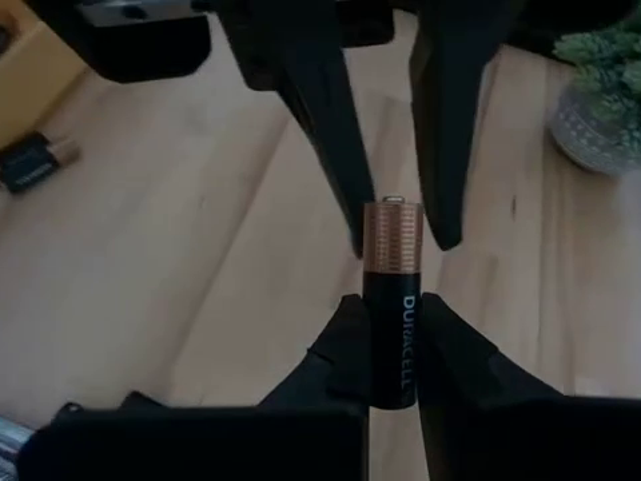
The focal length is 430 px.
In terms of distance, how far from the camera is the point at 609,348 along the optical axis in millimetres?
273

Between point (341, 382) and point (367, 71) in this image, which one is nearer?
point (341, 382)

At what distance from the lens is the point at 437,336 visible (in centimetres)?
8.0

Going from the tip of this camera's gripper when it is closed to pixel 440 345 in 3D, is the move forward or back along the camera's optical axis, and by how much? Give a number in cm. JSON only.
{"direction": "back", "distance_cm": 3.2}

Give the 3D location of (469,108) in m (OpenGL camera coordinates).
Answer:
(0.038, 0.034, -0.110)

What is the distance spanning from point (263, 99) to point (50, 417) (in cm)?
25.1

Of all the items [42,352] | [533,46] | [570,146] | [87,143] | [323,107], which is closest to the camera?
[323,107]

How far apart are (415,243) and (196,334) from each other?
0.181 m

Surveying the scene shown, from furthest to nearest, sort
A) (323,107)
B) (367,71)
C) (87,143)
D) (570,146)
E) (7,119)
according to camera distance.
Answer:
(367,71) > (570,146) > (87,143) > (7,119) > (323,107)

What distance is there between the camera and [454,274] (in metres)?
0.287

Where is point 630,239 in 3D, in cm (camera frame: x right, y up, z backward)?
(23.9, 0.1, -32.1)

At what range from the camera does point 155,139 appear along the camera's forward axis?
1.024 ft

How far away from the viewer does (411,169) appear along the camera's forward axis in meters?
0.329

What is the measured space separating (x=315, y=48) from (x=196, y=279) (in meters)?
0.185

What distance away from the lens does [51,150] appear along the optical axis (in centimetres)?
28.6

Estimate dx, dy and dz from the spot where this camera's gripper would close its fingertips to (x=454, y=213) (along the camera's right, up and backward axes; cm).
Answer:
(1.9, 2.6, -0.3)

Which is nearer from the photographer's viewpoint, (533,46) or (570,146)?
(570,146)

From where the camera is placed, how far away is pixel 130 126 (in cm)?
31.5

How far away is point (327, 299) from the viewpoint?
0.876ft

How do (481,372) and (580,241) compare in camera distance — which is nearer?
(481,372)

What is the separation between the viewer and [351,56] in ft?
1.264

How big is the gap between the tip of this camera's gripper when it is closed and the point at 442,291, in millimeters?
183

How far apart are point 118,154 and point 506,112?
1.032 feet

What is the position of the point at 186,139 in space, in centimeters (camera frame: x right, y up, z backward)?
(-9.5, 7.2, -31.6)

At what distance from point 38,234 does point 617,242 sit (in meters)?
0.397

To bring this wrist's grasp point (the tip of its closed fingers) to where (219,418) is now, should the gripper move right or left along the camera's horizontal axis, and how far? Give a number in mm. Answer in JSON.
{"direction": "left", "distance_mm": 25}

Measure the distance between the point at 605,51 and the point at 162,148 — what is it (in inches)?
12.13
